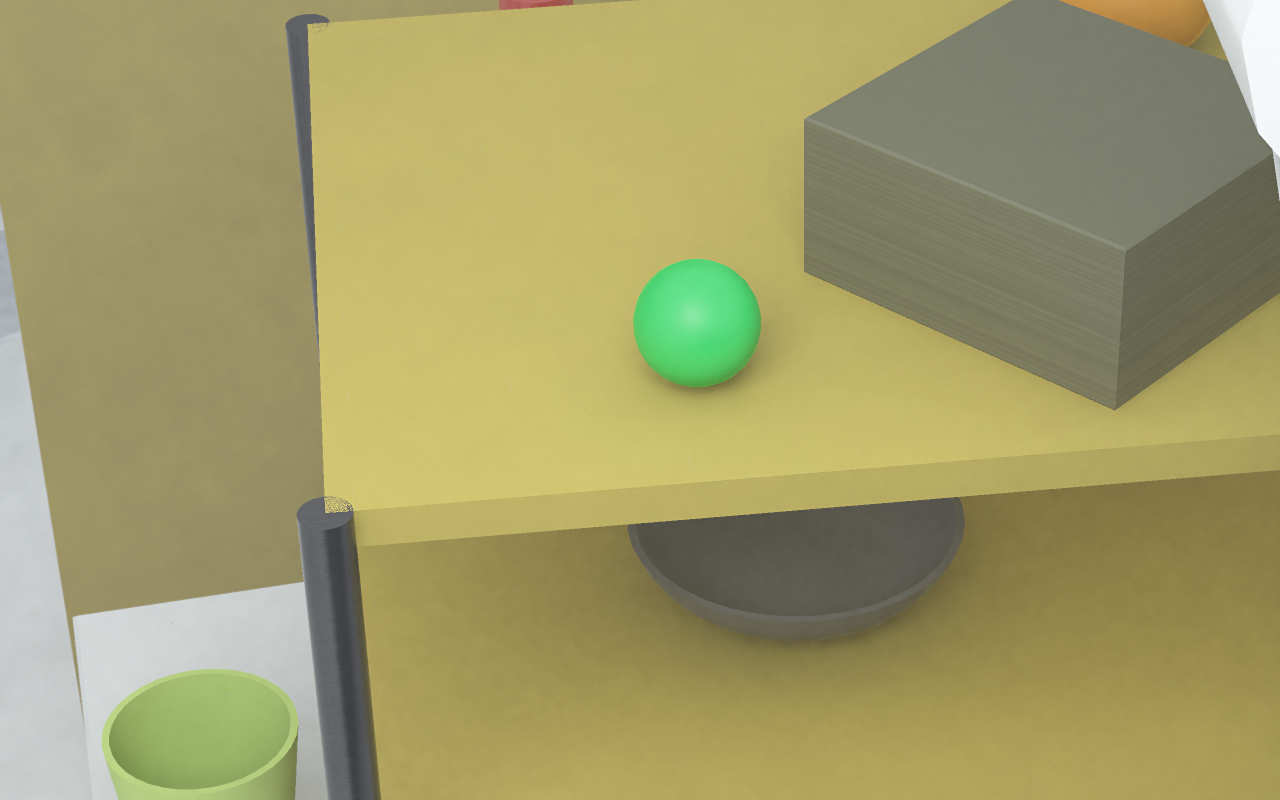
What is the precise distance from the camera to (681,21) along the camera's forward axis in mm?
1215

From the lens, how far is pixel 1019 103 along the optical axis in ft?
3.391

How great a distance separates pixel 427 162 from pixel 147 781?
0.306m

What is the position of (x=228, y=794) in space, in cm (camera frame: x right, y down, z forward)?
(-15.6, 14.9, 122.4)

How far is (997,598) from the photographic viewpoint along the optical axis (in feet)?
3.859

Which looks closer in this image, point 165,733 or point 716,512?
point 716,512

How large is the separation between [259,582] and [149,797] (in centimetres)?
56.5

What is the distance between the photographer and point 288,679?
142.6cm

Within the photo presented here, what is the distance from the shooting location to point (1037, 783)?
1091mm

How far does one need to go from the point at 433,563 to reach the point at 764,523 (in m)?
0.125

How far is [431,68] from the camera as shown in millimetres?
1190

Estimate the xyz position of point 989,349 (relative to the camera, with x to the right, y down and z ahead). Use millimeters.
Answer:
(110, -16, 1017)

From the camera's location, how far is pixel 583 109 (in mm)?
1160

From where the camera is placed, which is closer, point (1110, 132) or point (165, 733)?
point (1110, 132)

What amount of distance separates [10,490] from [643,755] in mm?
1638

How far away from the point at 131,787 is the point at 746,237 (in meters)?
0.338

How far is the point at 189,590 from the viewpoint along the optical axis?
178.1 centimetres

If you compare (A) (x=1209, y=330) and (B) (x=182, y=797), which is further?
(B) (x=182, y=797)

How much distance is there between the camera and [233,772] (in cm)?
130.1

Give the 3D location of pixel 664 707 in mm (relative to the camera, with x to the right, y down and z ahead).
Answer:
(9, 108, 1130)

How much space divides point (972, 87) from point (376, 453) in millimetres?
229
